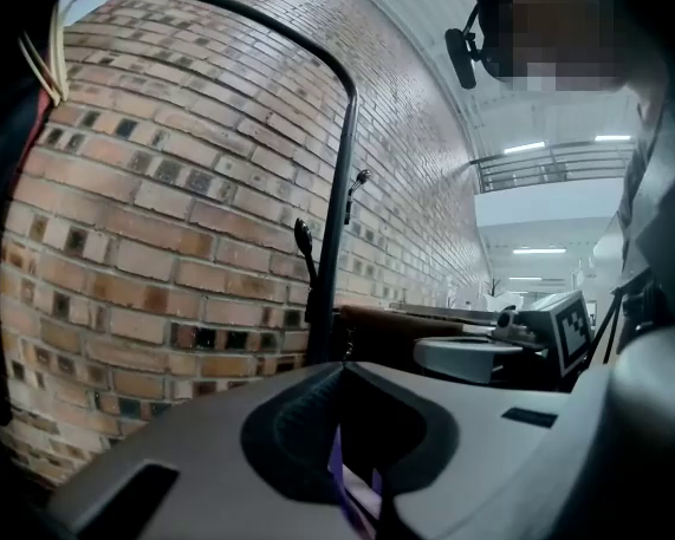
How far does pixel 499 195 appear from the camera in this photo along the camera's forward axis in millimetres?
2306

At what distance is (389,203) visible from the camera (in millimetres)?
722

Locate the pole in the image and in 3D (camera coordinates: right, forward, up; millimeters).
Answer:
(330, 267), at (-9, 217, 3)

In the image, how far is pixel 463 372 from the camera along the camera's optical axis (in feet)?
0.392

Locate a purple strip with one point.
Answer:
[339,479]

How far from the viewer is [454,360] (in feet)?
0.411

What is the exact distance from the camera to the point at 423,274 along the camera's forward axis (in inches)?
37.01

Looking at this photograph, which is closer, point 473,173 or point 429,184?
point 429,184

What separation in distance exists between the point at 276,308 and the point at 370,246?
39.2 centimetres

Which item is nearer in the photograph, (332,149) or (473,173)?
(332,149)

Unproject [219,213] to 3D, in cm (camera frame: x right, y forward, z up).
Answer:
(-24.5, 32.6, 11.8)

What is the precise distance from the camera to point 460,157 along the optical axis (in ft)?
6.744

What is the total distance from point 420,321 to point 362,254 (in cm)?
35.9

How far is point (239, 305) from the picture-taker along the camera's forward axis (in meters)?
0.352

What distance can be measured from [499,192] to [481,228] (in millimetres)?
764

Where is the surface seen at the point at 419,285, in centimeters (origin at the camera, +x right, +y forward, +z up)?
(43.5, 89.9, -8.2)

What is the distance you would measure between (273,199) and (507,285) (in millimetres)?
6298

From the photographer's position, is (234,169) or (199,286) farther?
(234,169)

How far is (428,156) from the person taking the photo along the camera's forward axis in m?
1.100
